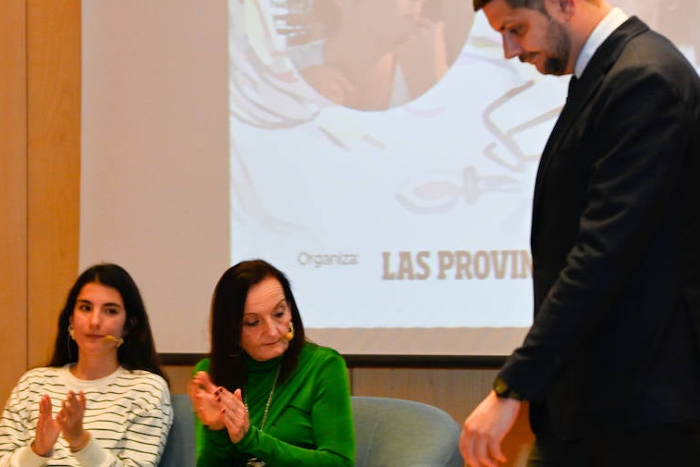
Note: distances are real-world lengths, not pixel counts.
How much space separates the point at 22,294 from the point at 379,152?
1443 millimetres

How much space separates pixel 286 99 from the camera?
847 centimetres

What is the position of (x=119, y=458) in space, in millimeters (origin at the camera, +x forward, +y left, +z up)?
(7393, 604, -590)

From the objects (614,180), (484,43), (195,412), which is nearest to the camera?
(614,180)

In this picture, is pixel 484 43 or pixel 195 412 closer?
pixel 195 412

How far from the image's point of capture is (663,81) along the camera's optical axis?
4.16m

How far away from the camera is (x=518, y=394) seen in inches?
160

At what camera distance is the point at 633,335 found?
13.7ft

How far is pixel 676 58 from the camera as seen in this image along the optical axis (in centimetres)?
428

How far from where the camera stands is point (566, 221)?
4.37m

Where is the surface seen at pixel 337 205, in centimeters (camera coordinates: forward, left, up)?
(833, 4, 8)

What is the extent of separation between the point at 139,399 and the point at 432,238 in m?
1.15

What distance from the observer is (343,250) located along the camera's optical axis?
8.30 m

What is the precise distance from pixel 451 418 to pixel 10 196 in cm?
190

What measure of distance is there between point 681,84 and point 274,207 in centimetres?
431

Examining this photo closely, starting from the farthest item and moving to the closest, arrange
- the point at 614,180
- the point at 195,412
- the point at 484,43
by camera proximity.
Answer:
the point at 484,43, the point at 195,412, the point at 614,180

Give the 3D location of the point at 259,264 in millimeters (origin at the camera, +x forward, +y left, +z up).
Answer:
(7288, 235, -81)

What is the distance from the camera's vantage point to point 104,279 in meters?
7.63

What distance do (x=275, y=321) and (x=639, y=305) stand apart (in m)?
3.08

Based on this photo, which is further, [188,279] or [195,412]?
[188,279]

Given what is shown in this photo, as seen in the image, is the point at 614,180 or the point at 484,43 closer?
the point at 614,180

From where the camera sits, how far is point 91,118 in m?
8.73

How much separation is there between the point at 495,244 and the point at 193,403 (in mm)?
1637
